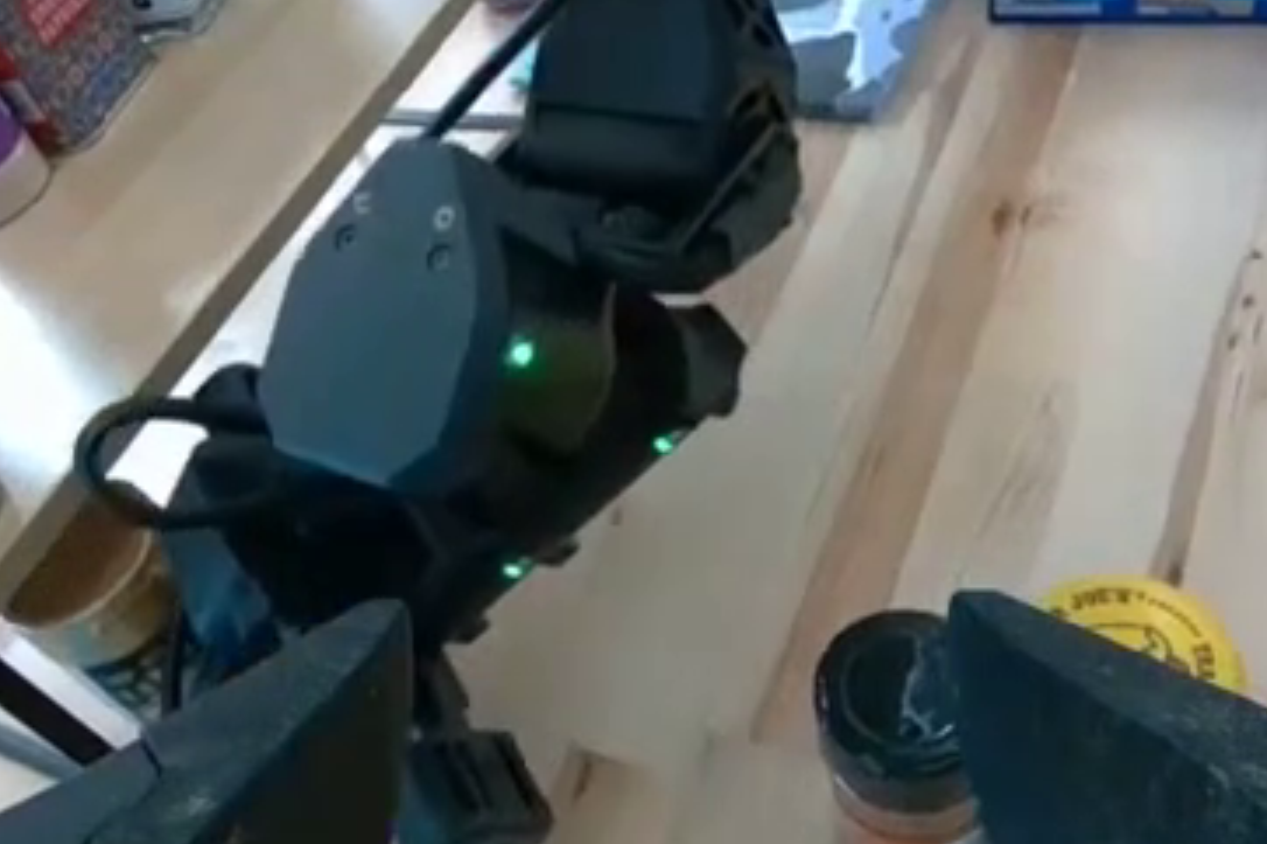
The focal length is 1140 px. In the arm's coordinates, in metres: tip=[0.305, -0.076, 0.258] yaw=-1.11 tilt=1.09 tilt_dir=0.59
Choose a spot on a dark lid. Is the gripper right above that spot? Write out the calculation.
Dark lid: pixel (883, 667)
Where the gripper would land: below the picture
Offset right in the picture ≈ 0.032 m
Offset up in the picture ≈ 0.086 m
Picture right, in the arm's axes = (cos(yaw), sin(yaw)) = (cos(-1.11), sin(-1.11)) = (0.445, -0.896)
Picture up, in the arm's axes = (-sin(yaw), cos(yaw)) = (0.896, 0.445)
Move = offset right · picture right + offset up · picture up = 0.032 · (0.445, -0.896) + 0.086 · (0.896, 0.445) = (0.091, 0.010) m
Target = tip + move = (0.305, -0.076) + (0.091, 0.010) = (0.396, -0.066) m
Length of the move = √(0.091² + 0.010²) = 0.092 m
Lined up (within 0.02 m)? 0.092 ≥ 0.02, so no
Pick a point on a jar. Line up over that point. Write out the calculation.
Jar: pixel (915, 842)
Where the gripper would land: below the picture
Offset right in the picture ≈ 0.033 m
Offset up in the picture ≈ 0.060 m
Picture right, in the arm's axes = (cos(yaw), sin(yaw)) = (cos(-1.11), sin(-1.11)) = (0.445, -0.896)
Picture up, in the arm's axes = (-sin(yaw), cos(yaw)) = (0.896, 0.445)
Move = offset right · picture right + offset up · picture up = 0.033 · (0.445, -0.896) + 0.060 · (0.896, 0.445) = (0.068, -0.003) m
Target = tip + move = (0.305, -0.076) + (0.068, -0.003) = (0.373, -0.079) m
Length of the move = √(0.068² + (-0.003)²) = 0.068 m
Lined up before the move (within 0.02 m)? 0.068 ≥ 0.02, so no
